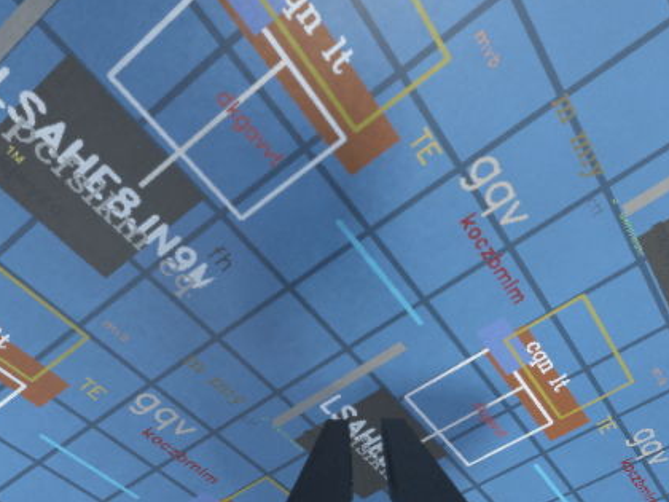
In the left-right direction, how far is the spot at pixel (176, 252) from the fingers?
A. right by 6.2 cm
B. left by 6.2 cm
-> B. left by 6.2 cm
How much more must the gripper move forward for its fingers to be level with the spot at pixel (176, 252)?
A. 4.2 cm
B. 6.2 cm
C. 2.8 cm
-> C. 2.8 cm
